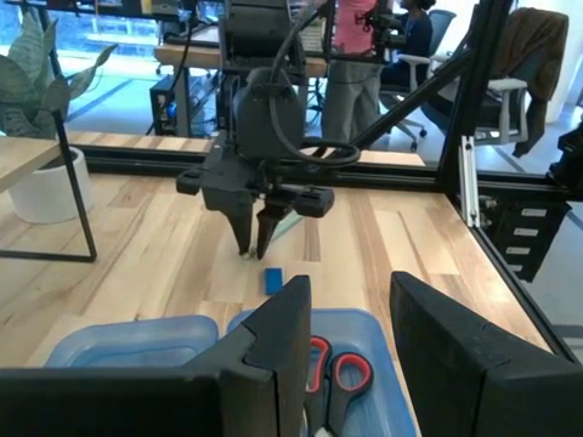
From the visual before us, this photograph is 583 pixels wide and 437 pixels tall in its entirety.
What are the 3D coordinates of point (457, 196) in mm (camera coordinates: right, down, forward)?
(284, -38, 658)

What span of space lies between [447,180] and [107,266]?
1.759 ft

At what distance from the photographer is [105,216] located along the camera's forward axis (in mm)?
557

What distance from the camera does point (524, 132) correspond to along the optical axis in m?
2.218

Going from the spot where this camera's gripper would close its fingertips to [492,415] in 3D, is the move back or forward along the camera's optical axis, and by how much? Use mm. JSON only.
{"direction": "back", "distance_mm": 54}

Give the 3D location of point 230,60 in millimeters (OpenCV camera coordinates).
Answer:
(-59, -154, 386)

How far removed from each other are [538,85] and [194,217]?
88.80 inches

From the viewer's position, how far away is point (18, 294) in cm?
42.1

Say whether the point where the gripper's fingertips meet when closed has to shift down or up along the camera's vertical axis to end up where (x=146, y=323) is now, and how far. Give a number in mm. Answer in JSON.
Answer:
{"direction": "down", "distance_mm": 76}

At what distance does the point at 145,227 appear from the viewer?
541mm

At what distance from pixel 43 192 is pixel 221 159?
0.261m

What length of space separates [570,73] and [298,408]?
450.4 centimetres

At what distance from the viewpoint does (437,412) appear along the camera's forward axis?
74mm

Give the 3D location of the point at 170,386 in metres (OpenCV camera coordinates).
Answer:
(-0.011, 0.015, 0.036)

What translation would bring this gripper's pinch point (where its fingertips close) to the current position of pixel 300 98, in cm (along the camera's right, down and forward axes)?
(-0.8, -12.9, 25.0)

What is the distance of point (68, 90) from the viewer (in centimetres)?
46.5

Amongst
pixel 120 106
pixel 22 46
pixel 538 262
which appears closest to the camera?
pixel 22 46

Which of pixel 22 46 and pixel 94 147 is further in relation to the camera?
pixel 94 147

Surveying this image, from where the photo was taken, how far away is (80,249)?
0.490m

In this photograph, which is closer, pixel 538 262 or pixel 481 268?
pixel 481 268

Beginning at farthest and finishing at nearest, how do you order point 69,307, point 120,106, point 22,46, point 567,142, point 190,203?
point 120,106 > point 567,142 > point 190,203 > point 22,46 > point 69,307

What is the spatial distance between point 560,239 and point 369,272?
7.193ft

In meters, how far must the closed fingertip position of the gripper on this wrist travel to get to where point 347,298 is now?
0.341

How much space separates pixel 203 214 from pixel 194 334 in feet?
0.811

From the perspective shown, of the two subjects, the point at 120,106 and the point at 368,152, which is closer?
the point at 368,152

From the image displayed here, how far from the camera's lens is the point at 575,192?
67.8 centimetres

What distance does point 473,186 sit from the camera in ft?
1.999
